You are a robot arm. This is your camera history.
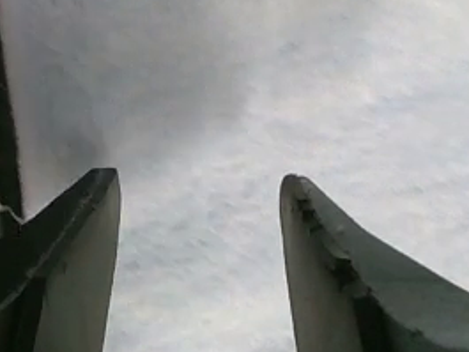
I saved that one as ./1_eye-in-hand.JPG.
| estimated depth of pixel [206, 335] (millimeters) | 215 |
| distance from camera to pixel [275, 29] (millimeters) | 162 |
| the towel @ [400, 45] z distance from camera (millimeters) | 181 |
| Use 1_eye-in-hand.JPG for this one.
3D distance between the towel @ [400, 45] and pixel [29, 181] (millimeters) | 103 |
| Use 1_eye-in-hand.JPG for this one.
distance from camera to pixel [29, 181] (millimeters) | 174 |
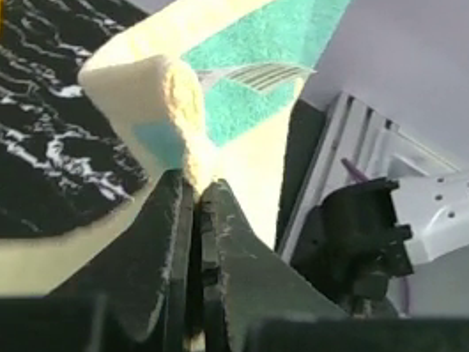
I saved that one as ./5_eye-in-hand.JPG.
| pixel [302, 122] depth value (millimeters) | 862 |
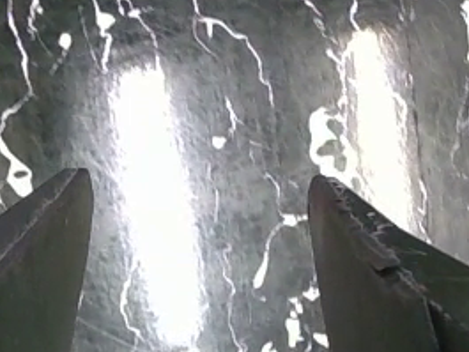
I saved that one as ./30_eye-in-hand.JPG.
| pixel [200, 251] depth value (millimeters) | 355 |
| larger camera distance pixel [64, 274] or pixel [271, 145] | pixel [271, 145] |
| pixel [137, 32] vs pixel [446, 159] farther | pixel [446, 159] |
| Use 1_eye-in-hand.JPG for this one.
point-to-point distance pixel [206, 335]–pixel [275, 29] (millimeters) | 100 |
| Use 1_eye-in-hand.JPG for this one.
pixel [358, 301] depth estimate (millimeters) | 86 |
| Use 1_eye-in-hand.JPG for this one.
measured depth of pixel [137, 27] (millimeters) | 150 |
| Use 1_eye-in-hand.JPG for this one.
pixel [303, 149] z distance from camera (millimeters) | 190 |
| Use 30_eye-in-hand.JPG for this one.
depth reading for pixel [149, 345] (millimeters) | 355 |
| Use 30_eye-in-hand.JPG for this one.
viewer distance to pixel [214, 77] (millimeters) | 342 |
